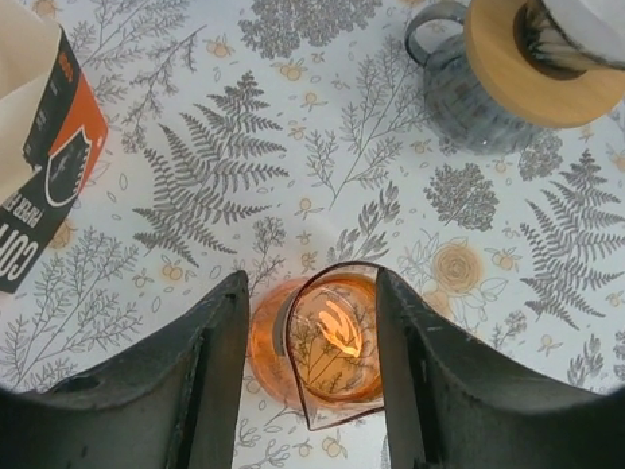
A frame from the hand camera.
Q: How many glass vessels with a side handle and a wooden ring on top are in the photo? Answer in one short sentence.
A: There is one such glass vessel.
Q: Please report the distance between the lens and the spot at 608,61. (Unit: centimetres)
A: 27.5
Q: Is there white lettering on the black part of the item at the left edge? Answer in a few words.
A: Yes, there is.
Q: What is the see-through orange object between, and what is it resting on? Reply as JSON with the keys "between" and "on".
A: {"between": "two black gripper fingers", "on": "patterned tablecloth"}
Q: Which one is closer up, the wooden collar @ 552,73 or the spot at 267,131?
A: wooden collar @ 552,73
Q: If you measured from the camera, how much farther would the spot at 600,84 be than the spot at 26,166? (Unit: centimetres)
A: 9.3
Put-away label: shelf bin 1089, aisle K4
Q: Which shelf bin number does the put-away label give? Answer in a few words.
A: Shelf bin 1089
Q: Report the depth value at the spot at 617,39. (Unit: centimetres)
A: 26.4
